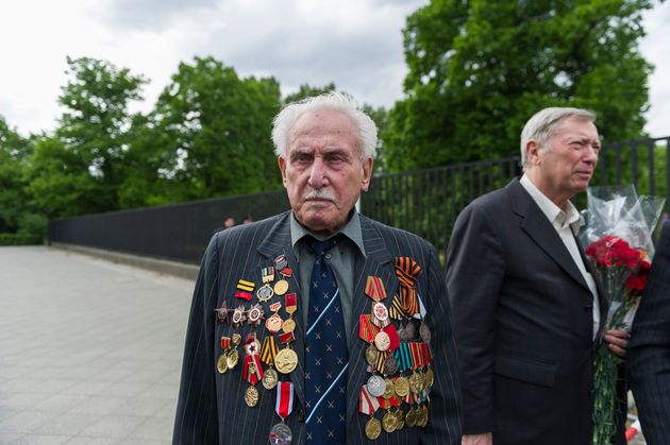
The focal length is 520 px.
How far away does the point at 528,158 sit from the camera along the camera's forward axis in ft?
8.50

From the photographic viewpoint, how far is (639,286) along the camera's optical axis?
2.31m

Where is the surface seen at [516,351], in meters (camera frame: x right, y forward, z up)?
(0.81, 2.30, -0.57)

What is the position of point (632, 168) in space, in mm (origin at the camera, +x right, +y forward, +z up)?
(2620, 4555, 478)

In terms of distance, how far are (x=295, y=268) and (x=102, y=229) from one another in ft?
100

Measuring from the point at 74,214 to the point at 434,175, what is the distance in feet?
135

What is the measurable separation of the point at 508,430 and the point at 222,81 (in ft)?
106

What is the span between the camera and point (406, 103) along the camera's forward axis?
20188 mm

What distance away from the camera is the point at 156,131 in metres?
32.4

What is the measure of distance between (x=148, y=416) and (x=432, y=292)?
12.1 ft

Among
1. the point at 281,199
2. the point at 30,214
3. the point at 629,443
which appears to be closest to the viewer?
the point at 629,443

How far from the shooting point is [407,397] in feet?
5.65

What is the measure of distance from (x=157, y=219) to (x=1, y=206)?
4065 cm

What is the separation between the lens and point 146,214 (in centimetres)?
2131

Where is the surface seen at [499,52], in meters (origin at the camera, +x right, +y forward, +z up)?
(5.73, 18.03, 5.94)

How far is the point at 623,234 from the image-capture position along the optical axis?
8.07 ft

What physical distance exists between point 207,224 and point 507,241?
1355 centimetres

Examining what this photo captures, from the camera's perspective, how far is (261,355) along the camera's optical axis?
1.66 meters

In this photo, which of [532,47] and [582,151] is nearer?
[582,151]

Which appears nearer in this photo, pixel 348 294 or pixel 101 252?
pixel 348 294

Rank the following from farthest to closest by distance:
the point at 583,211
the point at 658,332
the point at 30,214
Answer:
the point at 30,214, the point at 583,211, the point at 658,332

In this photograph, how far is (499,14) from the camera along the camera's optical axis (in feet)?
60.2

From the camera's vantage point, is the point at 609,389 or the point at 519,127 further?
the point at 519,127
